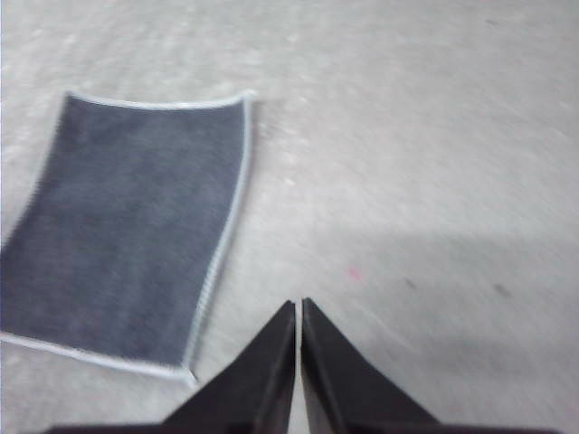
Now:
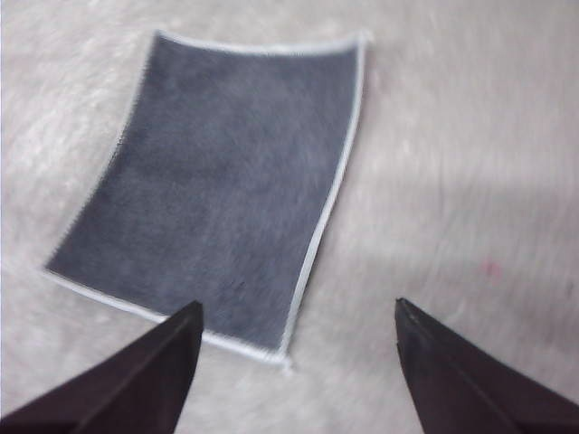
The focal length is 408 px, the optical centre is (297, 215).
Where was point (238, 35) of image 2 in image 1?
[146, 93]
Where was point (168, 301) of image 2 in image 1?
[80, 335]
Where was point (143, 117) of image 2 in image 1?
[56, 169]
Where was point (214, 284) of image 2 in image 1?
[124, 314]
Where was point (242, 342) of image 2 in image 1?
[147, 363]
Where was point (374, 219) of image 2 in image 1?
[264, 243]
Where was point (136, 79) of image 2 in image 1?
[49, 134]
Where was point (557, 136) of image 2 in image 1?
[398, 166]
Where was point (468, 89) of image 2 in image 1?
[334, 134]
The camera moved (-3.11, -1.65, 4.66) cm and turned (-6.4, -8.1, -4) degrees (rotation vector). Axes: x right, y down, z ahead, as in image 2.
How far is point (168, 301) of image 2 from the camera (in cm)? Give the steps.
Match in image 1: (80, 335)
Lens distortion: small
Corrected for the turn = (80, 335) rotated by (6.4, 8.1, 4) degrees = (148, 269)
Shift in y = 269 - 301 = -32 px
Pixels from centre = 269 - 215 = 54 px
Depth = (focal length × move down - pixels from centre × move ahead) / shift = (408 × (-1.65) - 54 × 4.66) / (-32) = (-673.2 - 251.64) / (-32) = -924.84 / (-32) = 28.9 cm
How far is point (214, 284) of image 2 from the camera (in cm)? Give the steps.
Match in image 1: (124, 314)
Lens distortion: small
Corrected for the turn = (124, 314) rotated by (6.4, 8.1, 4) degrees = (187, 254)
Shift in y = 254 - 284 = -30 px
Pixels from centre = 254 - 215 = 39 px
Depth = (focal length × move down - pixels from centre × move ahead) / shift = (408 × (-1.65) - 39 × 4.66) / (-30) = (-673.2 - 181.74) / (-30) = -854.94 / (-30) = 28.5 cm
